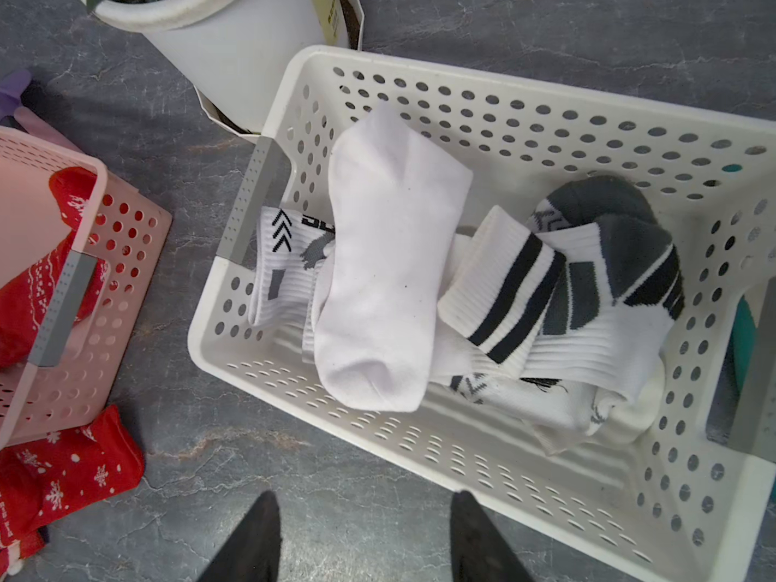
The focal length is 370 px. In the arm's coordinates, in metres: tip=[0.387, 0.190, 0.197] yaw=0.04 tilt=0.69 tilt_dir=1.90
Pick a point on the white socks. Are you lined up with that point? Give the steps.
White socks: at (379, 284)
Where the gripper would land if lowered vertically: (408, 446)
Gap right in the picture ~ -0.016 m
Gap up in the picture ~ 0.086 m
Picture right, in the arm's axes = (cos(yaw), sin(yaw)) = (cos(0.04), sin(0.04)) = (0.999, 0.040)
Picture up, in the arm's axes = (-sin(yaw), cos(yaw)) = (-0.040, 0.999)
Move = gap right * picture right + gap up * picture up = -0.016 * (0.999, 0.040) + 0.086 * (-0.040, 0.999) = (-0.019, 0.085) m
Target = tip + move = (0.387, 0.190) + (-0.019, 0.085) = (0.368, 0.275) m
Length of the move = sqrt((-0.019)**2 + 0.085**2) = 0.087 m
Lined up (within 0.02 m)? 0.087 >= 0.02, so no
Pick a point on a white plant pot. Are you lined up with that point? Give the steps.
White plant pot: at (231, 50)
Where the gripper would land if lowered vertically: (408, 446)
Gap right in the picture ~ -0.103 m
Gap up in the picture ~ 0.220 m
Picture right, in the arm's axes = (cos(yaw), sin(yaw)) = (cos(0.04), sin(0.04)) = (0.999, 0.040)
Picture up, in the arm's axes = (-sin(yaw), cos(yaw)) = (-0.040, 0.999)
Move = gap right * picture right + gap up * picture up = -0.103 * (0.999, 0.040) + 0.220 * (-0.040, 0.999) = (-0.112, 0.216) m
Target = tip + move = (0.387, 0.190) + (-0.112, 0.216) = (0.275, 0.406) m
Length of the move = sqrt((-0.112)**2 + 0.216**2) = 0.243 m
Lined up (within 0.02 m)? 0.243 >= 0.02, so no
